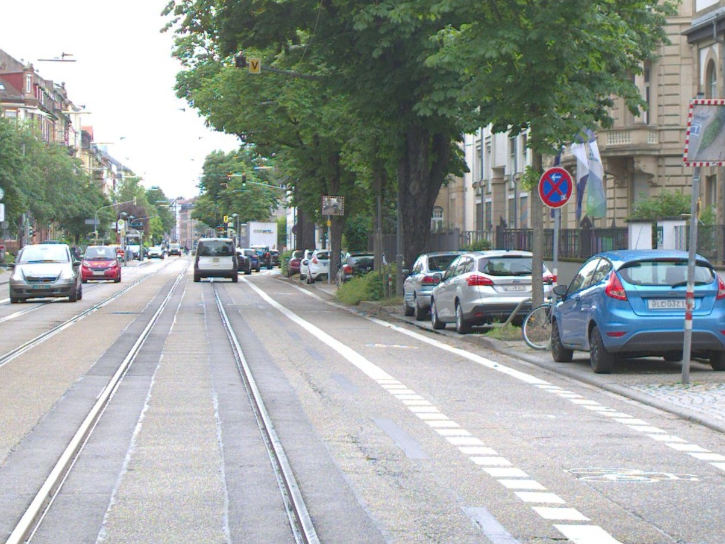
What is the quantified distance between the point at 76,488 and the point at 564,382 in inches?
450

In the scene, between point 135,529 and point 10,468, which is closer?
point 135,529

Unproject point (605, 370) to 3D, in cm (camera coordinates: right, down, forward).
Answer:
(298, 120, 2546)

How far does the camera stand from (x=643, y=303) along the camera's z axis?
24.3 meters

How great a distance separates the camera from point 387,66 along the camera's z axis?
5043 cm

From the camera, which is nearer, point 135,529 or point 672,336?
point 135,529

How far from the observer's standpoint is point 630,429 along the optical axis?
1777 cm

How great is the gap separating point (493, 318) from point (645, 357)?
37.8 ft

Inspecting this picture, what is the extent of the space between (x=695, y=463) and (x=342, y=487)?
11.4ft

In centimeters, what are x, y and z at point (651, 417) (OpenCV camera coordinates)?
(267, 134, 1926)

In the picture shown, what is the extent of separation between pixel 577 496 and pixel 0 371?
12.4m

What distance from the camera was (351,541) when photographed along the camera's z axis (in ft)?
34.4

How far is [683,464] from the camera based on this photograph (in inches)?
595

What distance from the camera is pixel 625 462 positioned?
49.3 feet

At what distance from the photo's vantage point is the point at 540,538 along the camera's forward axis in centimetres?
1102

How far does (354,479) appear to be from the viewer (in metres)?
13.2

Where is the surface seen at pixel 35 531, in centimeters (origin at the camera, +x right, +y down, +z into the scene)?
(-170, 134, 1073)

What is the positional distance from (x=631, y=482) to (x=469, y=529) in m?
2.76

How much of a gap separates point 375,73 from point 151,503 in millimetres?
40829

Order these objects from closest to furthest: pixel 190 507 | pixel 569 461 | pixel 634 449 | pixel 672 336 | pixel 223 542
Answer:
pixel 223 542 < pixel 190 507 < pixel 569 461 < pixel 634 449 < pixel 672 336

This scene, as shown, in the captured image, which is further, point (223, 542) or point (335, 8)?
point (335, 8)

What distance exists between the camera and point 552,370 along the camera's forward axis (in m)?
26.3

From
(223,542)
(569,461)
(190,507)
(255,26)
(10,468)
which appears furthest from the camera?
(255,26)
